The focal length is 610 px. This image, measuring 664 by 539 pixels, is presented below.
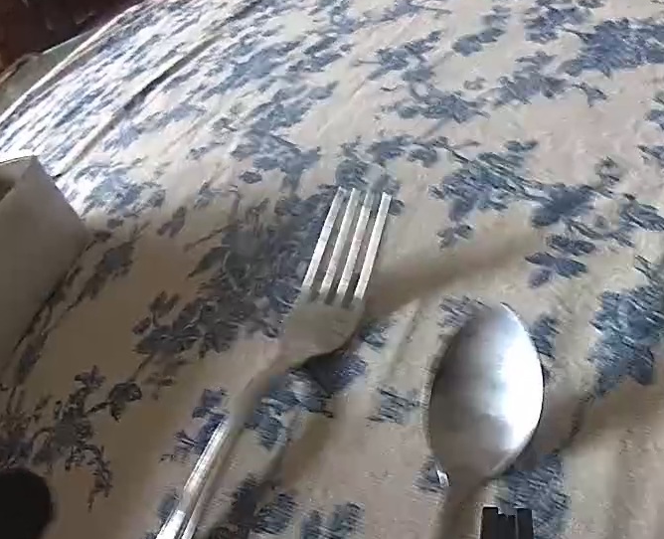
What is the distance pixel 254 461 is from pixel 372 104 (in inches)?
7.25

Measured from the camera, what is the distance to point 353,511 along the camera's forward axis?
0.473 ft

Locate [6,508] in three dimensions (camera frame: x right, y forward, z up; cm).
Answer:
(-7.5, 11.4, -4.6)

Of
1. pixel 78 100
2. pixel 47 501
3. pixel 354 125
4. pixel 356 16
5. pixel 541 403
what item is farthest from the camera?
pixel 78 100

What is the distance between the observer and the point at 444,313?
0.178 m

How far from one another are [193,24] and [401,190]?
432 mm

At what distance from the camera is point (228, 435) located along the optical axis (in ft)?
0.586

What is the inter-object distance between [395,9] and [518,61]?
0.141 metres

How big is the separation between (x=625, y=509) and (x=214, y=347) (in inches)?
5.60

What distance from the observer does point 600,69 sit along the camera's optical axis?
9.81 inches

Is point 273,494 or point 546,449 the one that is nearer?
point 546,449

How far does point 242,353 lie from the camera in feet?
0.658

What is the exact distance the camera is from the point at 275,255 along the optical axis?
0.759 feet

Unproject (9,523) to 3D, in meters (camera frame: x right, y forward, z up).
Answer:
(-0.075, 0.114, -0.050)

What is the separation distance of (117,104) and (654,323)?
0.439 metres

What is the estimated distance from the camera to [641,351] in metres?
0.143

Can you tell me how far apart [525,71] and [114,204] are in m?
0.223

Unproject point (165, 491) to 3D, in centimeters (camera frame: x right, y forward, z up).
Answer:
(-5.4, 17.4, -6.4)

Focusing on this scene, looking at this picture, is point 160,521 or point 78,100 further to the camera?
point 78,100

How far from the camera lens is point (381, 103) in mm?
287

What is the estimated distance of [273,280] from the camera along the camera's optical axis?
22.0cm

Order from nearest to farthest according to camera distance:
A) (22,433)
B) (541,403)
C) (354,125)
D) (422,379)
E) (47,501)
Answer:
(47,501)
(541,403)
(422,379)
(22,433)
(354,125)
